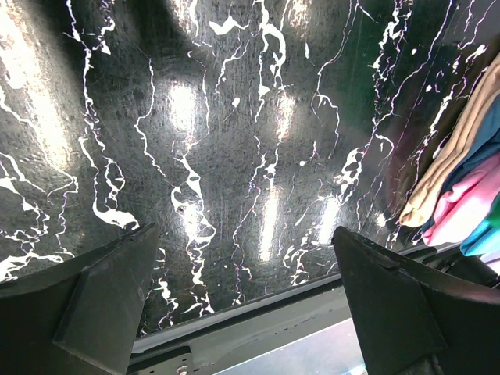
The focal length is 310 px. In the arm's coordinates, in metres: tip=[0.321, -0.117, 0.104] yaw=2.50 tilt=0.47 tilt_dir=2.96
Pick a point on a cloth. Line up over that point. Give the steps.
Cloth: pixel (417, 211)
Where the gripper would land: (195, 143)
Offset right in the picture: about 0.272 m
Offset up in the picture: about -0.148 m
Picture right, in the arm's axes = (cos(yaw), sin(yaw)) = (cos(2.50), sin(2.50)) = (-0.801, 0.598)
Picture up, in the arm's axes = (-sin(yaw), cos(yaw)) = (-0.598, -0.801)
Move = offset right * picture right + offset up * picture up = 0.272 * (-0.801, 0.598) + (-0.148) * (-0.598, -0.801) = (-0.129, 0.281) m
Goal = tip + move = (0.321, -0.117) + (-0.129, 0.281) = (0.192, 0.164) m
Distance to move = sqrt((-0.129)^2 + 0.281^2) = 0.309 m
Lined up before the move (within 0.02 m)? 0.309 >= 0.02, so no
